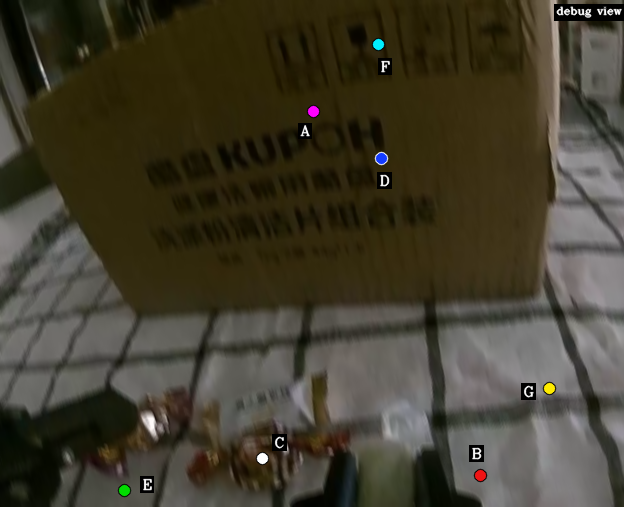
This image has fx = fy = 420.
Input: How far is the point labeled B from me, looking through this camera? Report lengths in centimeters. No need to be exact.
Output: approximately 12 centimetres
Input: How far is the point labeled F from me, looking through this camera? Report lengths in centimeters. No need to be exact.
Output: approximately 13 centimetres
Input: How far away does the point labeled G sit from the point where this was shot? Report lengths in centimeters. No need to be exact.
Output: approximately 14 centimetres
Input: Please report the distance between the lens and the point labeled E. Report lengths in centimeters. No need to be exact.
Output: approximately 15 centimetres
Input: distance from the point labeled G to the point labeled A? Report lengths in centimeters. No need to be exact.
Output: approximately 14 centimetres
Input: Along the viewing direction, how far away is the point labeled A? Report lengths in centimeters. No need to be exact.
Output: approximately 15 centimetres
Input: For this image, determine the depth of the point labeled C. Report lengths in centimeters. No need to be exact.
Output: approximately 13 centimetres
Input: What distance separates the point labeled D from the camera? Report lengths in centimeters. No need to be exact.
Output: approximately 15 centimetres
